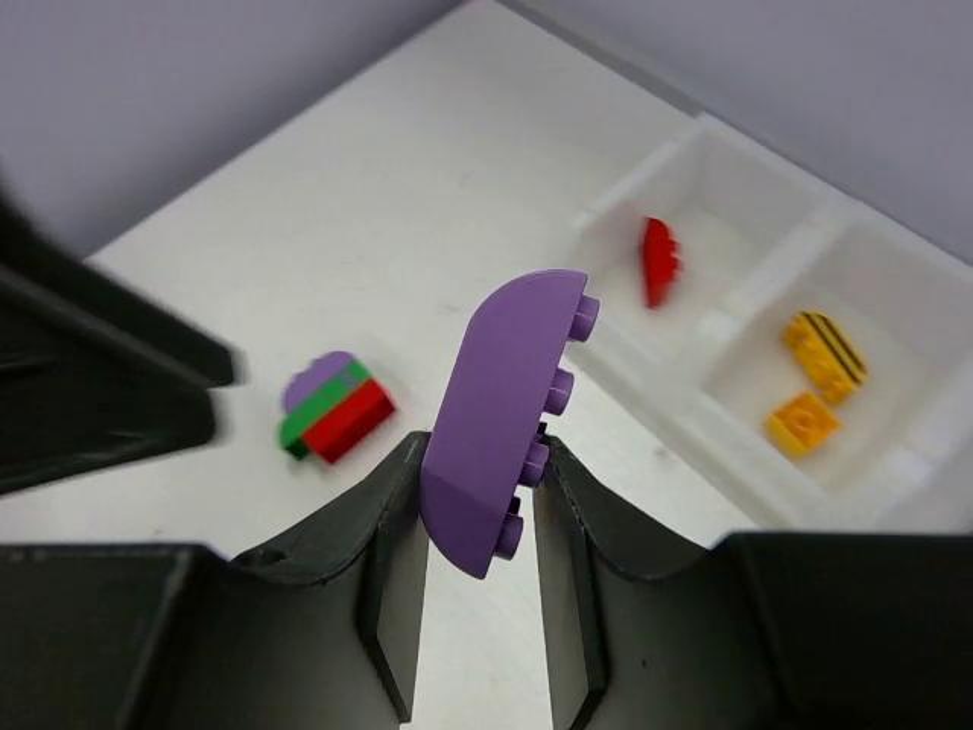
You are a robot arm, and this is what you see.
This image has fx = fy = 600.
1. How much is the width of the purple curved plastic brick located at (484, 449) (cm)? Roughly is fine.
2
2. Where along the depth axis is the purple curved plastic brick located at (484, 449), counting from the camera (cm)? Roughly is fine.
12
3. Can you estimate how long the purple curved plastic brick located at (484, 449) is (cm)? Roughly is fine.
6
